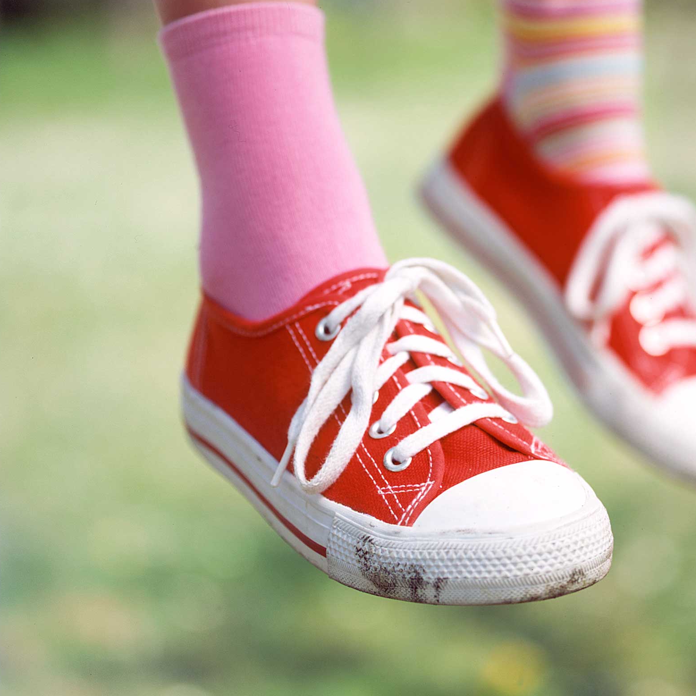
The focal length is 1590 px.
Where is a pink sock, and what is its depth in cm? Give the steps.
Pixel: (267, 156)
Opposite edges: (238, 7), (294, 301)
Size in the image = sqrt((294 - 238)**2 + (301 - 7)**2) = 299 px
Physical size ~ 10.4 cm
Depth = focal length * physical size / size in the image = 1590 * 10.4 / 299 = 55.3 cm
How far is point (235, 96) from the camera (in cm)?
54.4
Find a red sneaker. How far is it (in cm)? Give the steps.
Pixel: (394, 440)
Opposite edges: (198, 315), (603, 575)
Size in the image = sqrt((603 - 198)**2 + (575 - 315)**2) = 481 px
Physical size ~ 15.9 cm
Depth = focal length * physical size / size in the image = 1590 * 15.9 / 481 = 52.6 cm
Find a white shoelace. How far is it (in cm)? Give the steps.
Pixel: (372, 373)
Opposite edges: (272, 478), (496, 322)
Size in the image = sqrt((496 - 272)**2 + (478 - 322)**2) = 273 px
Physical size ~ 9.1 cm
Depth = focal length * physical size / size in the image = 1590 * 9.1 / 273 = 53.0 cm
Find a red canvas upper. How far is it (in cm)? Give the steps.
Pixel: (281, 385)
Opposite edges: (195, 331), (558, 459)
Size in the image = sqrt((558 - 195)**2 + (459 - 331)**2) = 385 px
Physical size ~ 13.2 cm
Depth = focal length * physical size / size in the image = 1590 * 13.2 / 385 = 54.5 cm
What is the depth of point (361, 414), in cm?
52.1
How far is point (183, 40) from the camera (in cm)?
54.4
